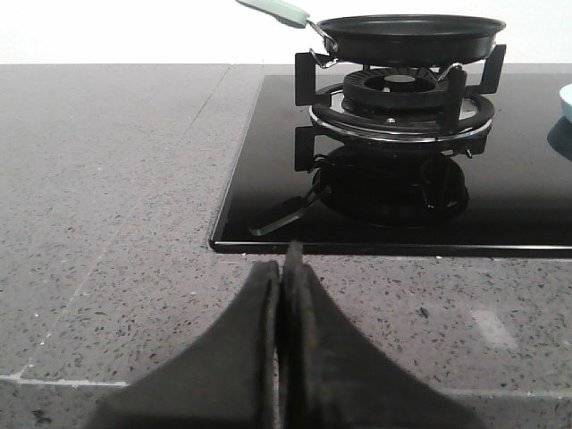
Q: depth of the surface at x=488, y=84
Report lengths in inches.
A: 17.9 inches
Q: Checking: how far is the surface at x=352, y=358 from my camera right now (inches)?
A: 2.8 inches
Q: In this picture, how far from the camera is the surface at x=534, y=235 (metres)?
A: 0.251 metres
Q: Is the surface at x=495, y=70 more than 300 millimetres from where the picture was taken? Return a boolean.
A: true
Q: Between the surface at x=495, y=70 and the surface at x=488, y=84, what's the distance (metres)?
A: 0.015 metres
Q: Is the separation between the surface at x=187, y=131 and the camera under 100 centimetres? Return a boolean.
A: true
